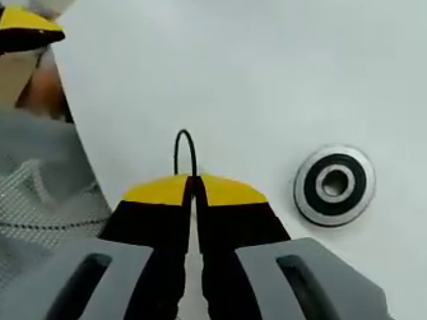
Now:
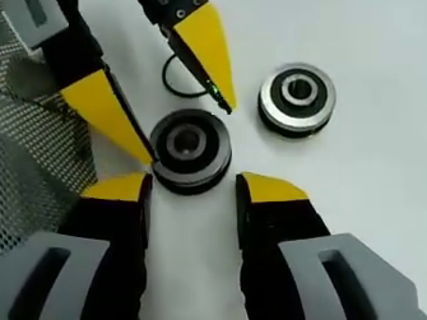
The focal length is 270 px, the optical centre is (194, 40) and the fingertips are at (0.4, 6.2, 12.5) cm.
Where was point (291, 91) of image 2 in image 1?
[326, 187]
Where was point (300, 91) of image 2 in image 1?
[335, 185]
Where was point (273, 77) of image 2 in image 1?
[304, 175]
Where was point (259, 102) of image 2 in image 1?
[295, 206]
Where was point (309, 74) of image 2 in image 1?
[341, 161]
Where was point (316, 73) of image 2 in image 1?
[349, 154]
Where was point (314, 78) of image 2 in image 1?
[348, 164]
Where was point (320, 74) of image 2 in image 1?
[353, 154]
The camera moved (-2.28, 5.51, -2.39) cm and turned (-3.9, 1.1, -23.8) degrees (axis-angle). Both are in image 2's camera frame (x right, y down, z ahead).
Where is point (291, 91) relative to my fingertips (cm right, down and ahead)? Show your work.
Same point in image 1: (326, 187)
Lens distortion: too large to triangulate
Depth by eye ≈ 13.5 cm
Right of the camera ≈ 5.1 cm
Down from the camera ≈ 2.7 cm
Offset = (right, down, depth) − fingertips = (5.1, 2.7, 13.5) − (0.4, 6.2, 12.5) = (4.7, -3.5, 1.0) cm
Would the fingertips close on that exact spot? no
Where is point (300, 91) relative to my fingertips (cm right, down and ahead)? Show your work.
Same point in image 1: (335, 185)
Lens distortion: too large to triangulate
Depth by eye ≈ 13.4 cm
Right of the camera ≈ 5.6 cm
Down from the camera ≈ 2.7 cm
Offset = (right, down, depth) − fingertips = (5.6, 2.7, 13.4) − (0.4, 6.2, 12.5) = (5.2, -3.5, 0.9) cm
Would the fingertips close on that exact spot? no
